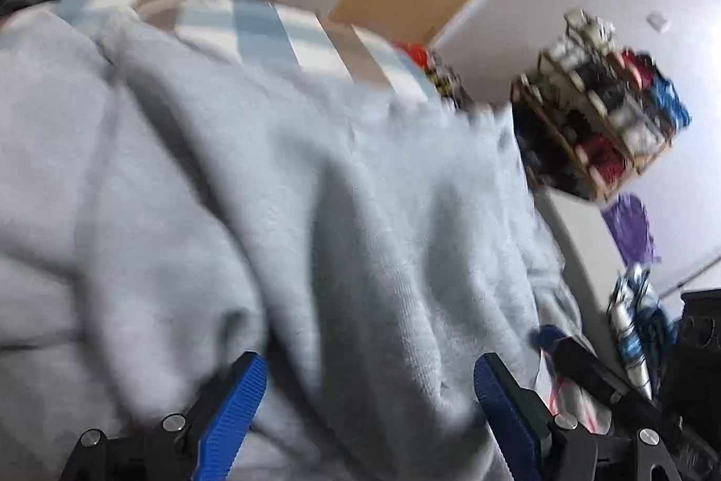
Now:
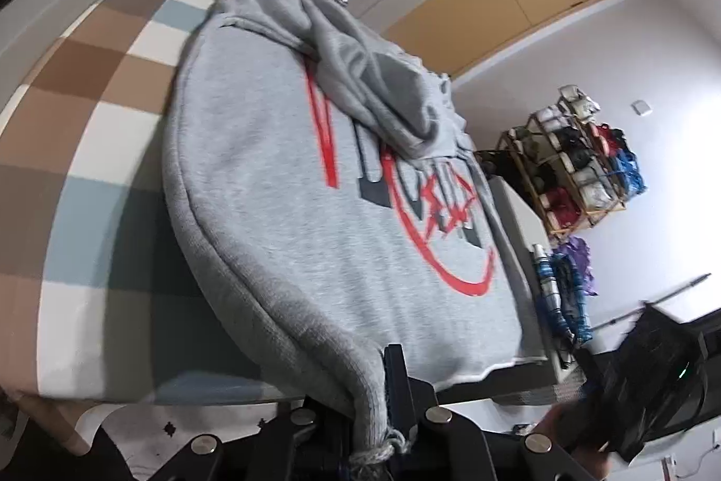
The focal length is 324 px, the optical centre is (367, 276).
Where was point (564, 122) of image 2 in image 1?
[582, 56]
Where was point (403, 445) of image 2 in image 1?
moved
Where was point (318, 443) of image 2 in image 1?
on the gripper
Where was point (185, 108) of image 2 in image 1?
out of view
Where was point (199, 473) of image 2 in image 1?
on the gripper
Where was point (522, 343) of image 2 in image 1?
hidden
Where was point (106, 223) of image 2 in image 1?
out of view
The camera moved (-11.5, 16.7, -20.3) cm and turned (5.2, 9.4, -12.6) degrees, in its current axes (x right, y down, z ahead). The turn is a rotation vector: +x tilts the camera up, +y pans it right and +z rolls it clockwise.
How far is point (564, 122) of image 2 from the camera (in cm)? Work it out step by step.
Match in image 1: (582, 56)
Lens distortion: too large to triangulate
Depth: about 134.8 cm
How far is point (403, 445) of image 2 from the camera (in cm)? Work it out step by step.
Match in image 1: it moved, so can't triangulate
Depth: about 7.4 cm
